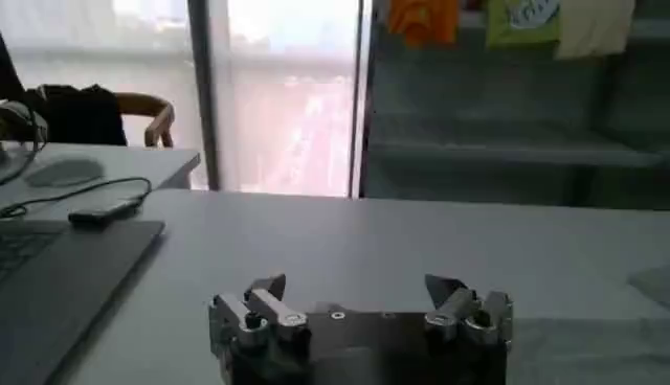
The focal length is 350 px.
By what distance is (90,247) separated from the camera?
1.186 ft

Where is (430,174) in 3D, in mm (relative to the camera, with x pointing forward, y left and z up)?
(1440, -394, 94)

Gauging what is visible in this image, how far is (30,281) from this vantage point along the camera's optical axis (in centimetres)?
30.9

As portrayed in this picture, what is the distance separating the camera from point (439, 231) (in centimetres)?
44.7

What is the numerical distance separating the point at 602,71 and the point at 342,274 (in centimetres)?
145.3

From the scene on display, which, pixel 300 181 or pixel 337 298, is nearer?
pixel 337 298

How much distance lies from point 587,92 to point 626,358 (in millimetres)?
1390

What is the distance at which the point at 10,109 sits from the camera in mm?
1189

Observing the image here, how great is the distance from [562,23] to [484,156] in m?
0.390

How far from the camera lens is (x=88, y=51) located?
1546 millimetres

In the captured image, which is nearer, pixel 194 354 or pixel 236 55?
pixel 194 354

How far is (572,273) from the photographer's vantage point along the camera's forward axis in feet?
1.230

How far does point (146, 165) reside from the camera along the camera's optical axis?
61.5 cm

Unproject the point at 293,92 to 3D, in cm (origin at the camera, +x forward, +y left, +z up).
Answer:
(155.6, 19.2, 47.0)

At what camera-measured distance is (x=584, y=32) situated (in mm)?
908

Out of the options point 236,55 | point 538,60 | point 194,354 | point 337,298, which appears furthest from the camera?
point 236,55

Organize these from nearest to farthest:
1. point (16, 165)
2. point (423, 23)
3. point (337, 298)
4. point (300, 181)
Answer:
point (337, 298), point (16, 165), point (423, 23), point (300, 181)

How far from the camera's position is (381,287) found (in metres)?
0.342

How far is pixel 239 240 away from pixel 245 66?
131.7cm

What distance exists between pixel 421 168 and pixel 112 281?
1.262 m

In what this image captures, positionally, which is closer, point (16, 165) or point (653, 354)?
point (653, 354)

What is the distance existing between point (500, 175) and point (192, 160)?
123.7cm

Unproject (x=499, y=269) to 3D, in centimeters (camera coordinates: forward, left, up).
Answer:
(37.7, -18.0, -8.0)
